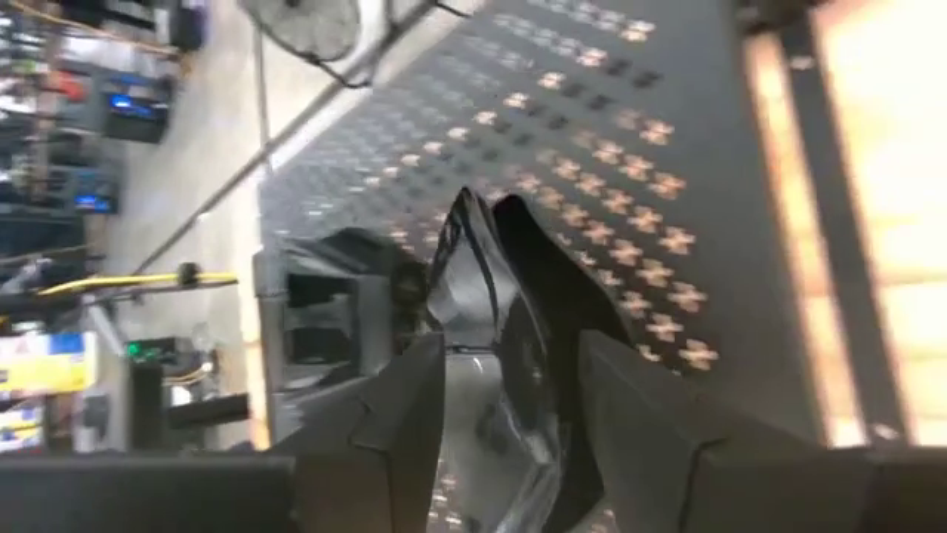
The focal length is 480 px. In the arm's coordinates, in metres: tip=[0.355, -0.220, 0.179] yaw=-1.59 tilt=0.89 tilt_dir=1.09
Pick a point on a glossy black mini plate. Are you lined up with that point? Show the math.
Glossy black mini plate: at (511, 317)
Spot straight below the gripper: (560, 343)
Offset right in the picture ≈ -0.015 m
Offset up in the picture ≈ 0.005 m
Picture right, in the arm's axes = (cos(yaw), sin(yaw)) = (cos(-1.59), sin(-1.59)) = (-0.019, -1.000)
Picture up, in the arm's axes = (-sin(yaw), cos(yaw)) = (1.000, -0.019)
Move = offset right * picture right + offset up * picture up = -0.015 * (-0.019, -1.000) + 0.005 * (1.000, -0.019) = (0.005, 0.015) m
Target = tip + move = (0.355, -0.220) + (0.005, 0.015) = (0.360, -0.205) m
Distance to move = sqrt(0.005^2 + 0.015^2) = 0.016 m
Lined up (within 0.02 m)? 0.016 < 0.02, so yes
